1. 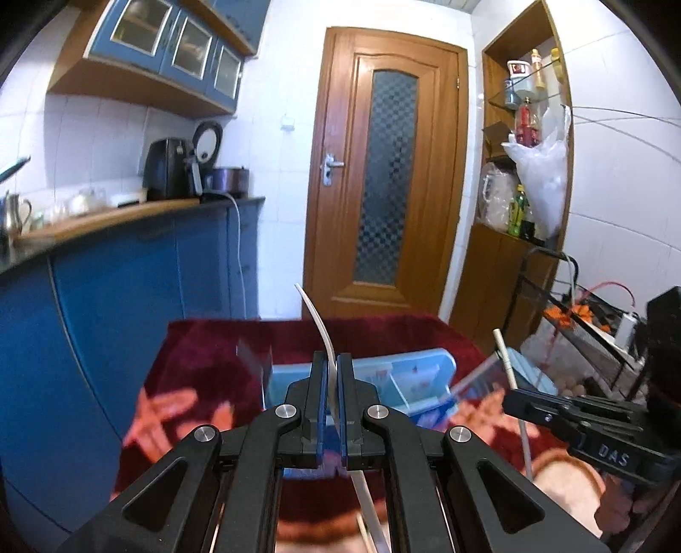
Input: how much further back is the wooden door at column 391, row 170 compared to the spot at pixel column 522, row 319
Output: 0.63 m.
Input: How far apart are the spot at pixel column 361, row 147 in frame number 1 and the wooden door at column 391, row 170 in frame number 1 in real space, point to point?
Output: 0.21 m.
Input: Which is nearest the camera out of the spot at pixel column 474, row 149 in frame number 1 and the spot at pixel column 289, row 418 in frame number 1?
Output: The spot at pixel column 289, row 418 in frame number 1.
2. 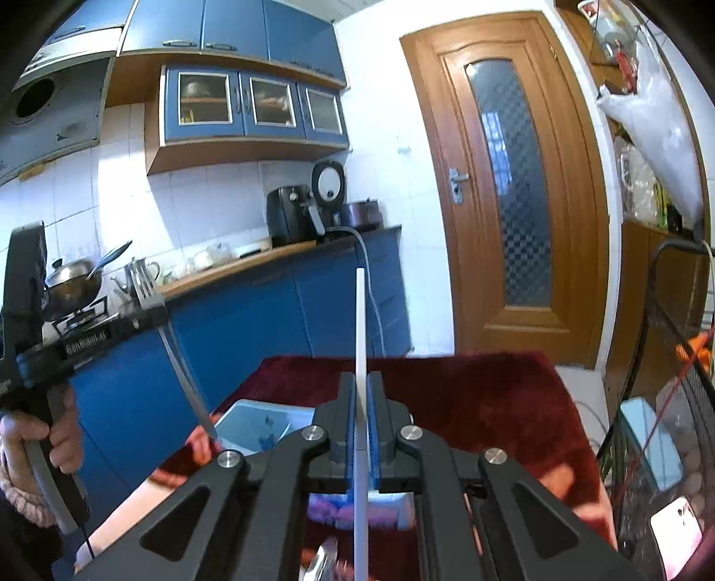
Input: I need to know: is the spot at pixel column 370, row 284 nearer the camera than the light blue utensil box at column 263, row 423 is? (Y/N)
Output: N.
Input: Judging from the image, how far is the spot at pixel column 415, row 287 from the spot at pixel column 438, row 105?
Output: 1.04 m.
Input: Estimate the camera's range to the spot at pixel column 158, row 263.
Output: 0.95 m.
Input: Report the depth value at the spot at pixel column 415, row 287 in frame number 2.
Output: 1.58 m.
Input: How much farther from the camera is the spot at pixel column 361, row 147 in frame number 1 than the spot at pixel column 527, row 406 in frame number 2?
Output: 0.96 m.
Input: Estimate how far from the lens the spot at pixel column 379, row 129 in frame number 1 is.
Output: 1.22 m.
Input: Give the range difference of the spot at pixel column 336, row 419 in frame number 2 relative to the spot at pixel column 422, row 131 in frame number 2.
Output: -1.09 m.
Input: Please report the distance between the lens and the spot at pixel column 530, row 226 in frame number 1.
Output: 0.80 m.
